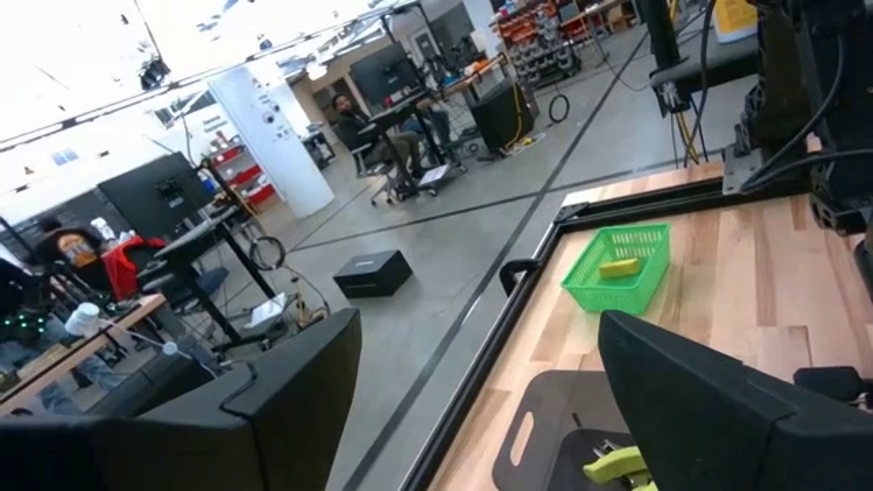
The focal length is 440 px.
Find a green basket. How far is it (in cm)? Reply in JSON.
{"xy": [637, 240], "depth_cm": 66.3}
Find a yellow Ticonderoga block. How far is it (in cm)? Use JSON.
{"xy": [622, 268], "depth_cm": 61.4}
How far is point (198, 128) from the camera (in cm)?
454.6
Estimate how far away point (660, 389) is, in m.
0.082
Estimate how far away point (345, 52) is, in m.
5.090
